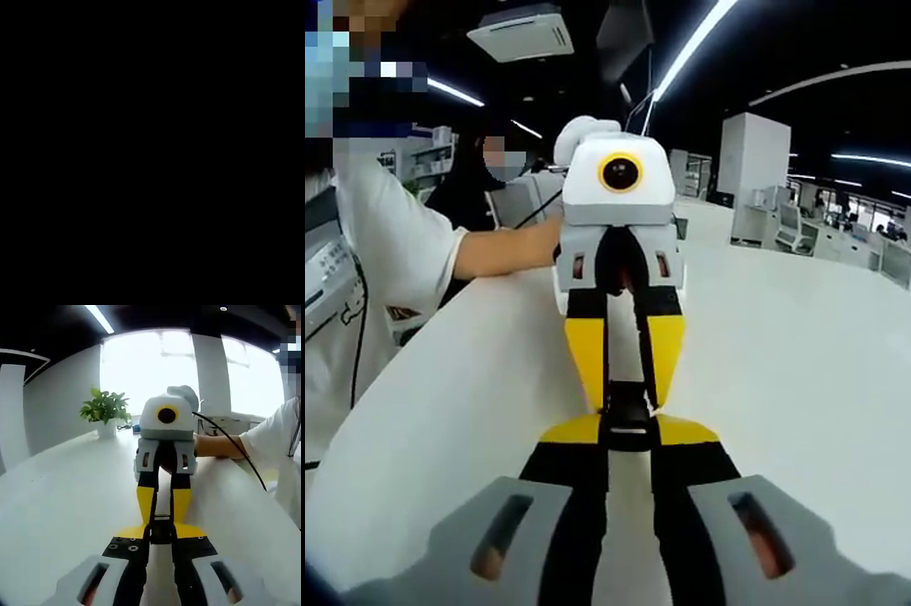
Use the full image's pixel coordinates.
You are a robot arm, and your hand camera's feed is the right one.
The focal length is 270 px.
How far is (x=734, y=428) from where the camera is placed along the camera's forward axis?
14.9 cm

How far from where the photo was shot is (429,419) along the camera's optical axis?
142mm

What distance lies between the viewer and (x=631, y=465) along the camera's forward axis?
0.130 meters

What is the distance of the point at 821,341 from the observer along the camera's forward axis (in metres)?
0.238

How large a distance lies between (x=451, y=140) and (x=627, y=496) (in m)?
5.995

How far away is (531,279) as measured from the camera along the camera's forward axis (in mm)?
375

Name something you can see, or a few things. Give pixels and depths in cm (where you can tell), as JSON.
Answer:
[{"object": "buckle", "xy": [628, 427], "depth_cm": 12.2}, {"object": "white shirt", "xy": [391, 240]}]

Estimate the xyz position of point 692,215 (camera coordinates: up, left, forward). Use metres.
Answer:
(0.699, -0.655, 1.952)

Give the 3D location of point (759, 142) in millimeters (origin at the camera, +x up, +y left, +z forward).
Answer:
(2944, -2673, 3628)

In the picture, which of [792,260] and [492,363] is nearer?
[492,363]

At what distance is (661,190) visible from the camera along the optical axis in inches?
6.94

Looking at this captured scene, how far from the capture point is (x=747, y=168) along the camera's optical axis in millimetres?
3848

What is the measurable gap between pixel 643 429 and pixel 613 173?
160mm

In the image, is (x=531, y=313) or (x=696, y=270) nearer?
(x=531, y=313)

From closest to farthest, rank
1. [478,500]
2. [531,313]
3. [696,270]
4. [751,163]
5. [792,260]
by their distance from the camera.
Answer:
[478,500] < [531,313] < [696,270] < [792,260] < [751,163]

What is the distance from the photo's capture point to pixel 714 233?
1.984 m

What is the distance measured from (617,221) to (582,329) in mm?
93

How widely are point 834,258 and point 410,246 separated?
3.057 m
